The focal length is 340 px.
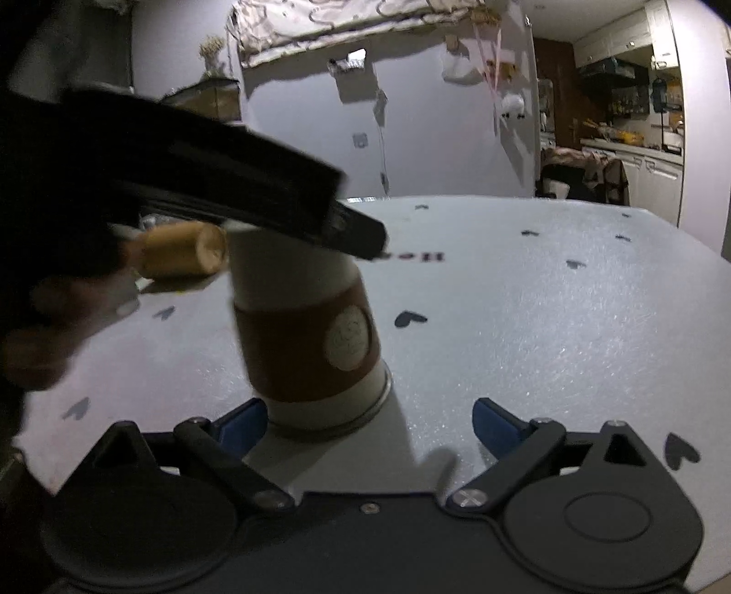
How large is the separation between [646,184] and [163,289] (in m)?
2.554

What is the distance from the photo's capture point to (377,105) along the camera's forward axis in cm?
109.5

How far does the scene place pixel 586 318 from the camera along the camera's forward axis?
9.27 inches

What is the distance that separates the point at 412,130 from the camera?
1.124 m

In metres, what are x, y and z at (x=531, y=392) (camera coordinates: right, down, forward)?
(0.091, 0.043, 0.177)

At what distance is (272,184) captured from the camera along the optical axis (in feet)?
0.249

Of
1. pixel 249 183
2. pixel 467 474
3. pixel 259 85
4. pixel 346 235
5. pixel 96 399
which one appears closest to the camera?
pixel 249 183

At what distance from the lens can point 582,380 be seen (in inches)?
6.99

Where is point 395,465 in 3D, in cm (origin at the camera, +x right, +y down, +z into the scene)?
(1.0, 6.9, 14.9)

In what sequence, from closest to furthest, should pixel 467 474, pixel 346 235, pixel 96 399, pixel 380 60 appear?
pixel 346 235 < pixel 467 474 < pixel 96 399 < pixel 380 60

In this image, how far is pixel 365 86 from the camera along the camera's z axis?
1.059 metres

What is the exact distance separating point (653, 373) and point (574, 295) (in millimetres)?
117

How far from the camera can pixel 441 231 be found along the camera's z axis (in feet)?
1.496

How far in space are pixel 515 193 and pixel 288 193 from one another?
1308 mm

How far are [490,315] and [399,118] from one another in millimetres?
1130

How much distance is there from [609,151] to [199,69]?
2.871 metres

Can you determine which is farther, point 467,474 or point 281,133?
point 281,133

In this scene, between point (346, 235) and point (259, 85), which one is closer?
point (346, 235)

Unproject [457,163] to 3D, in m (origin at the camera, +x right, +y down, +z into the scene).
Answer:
(0.316, -0.575, 1.157)

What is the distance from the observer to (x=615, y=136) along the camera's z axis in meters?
2.017

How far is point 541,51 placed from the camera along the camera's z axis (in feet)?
7.456

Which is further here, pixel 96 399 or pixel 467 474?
pixel 96 399

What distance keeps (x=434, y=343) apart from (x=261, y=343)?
0.126 meters
